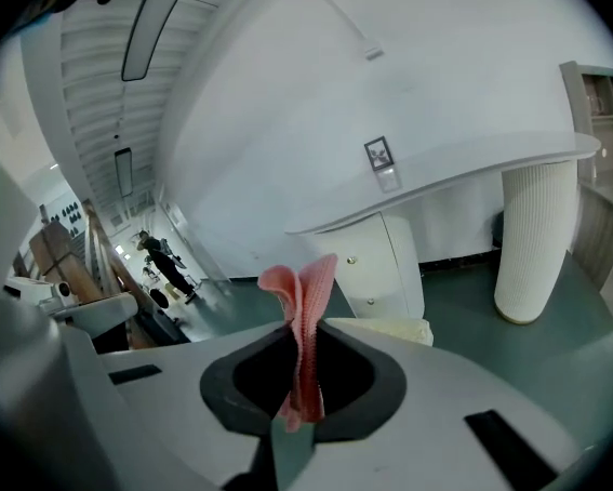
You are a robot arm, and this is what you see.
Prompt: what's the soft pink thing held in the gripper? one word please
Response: cloth

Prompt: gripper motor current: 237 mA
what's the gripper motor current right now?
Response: the gripper motor current is 237 mA.

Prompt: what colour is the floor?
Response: dark green

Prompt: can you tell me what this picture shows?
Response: a wide-angle view of a gripper holding a folded pink cloth in a white-walled room, with a curved white table on a ribbed base and a person in dark clothes in the background.

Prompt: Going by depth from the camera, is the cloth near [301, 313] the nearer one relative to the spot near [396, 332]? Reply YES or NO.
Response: YES.

